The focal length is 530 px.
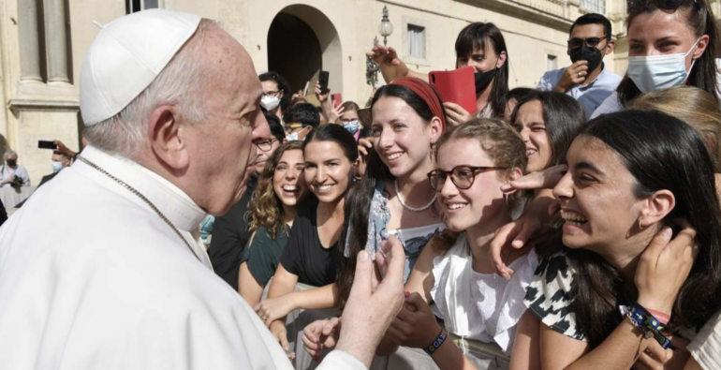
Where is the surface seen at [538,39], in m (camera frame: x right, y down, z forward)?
(8.00, -6.51, 23.59)

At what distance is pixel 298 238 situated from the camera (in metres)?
3.36

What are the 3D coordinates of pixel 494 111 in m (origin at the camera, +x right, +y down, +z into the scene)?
(0.99, -0.54, 3.89)

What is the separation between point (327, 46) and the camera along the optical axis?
16500mm

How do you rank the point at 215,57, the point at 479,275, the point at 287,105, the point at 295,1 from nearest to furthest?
the point at 215,57
the point at 479,275
the point at 287,105
the point at 295,1

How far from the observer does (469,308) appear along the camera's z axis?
2.27 m

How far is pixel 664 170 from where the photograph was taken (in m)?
1.65

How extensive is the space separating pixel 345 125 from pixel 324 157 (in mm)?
3410

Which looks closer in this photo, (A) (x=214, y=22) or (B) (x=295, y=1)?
(A) (x=214, y=22)

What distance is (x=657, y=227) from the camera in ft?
5.64

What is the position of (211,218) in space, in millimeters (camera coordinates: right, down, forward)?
(-1293, 292, 4555)

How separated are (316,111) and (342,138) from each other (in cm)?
299

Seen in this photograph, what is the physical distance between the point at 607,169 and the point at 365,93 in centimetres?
1533

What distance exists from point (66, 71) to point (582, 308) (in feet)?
42.4

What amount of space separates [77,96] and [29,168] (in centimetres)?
190

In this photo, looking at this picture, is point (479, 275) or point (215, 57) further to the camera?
point (479, 275)

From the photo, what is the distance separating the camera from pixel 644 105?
2.10 meters

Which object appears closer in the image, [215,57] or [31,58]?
[215,57]

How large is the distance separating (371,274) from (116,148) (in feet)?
2.79

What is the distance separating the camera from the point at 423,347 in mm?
2029

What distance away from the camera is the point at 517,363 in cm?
189

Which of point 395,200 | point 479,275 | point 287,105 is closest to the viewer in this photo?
point 479,275

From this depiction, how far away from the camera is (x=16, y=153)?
10.9 m
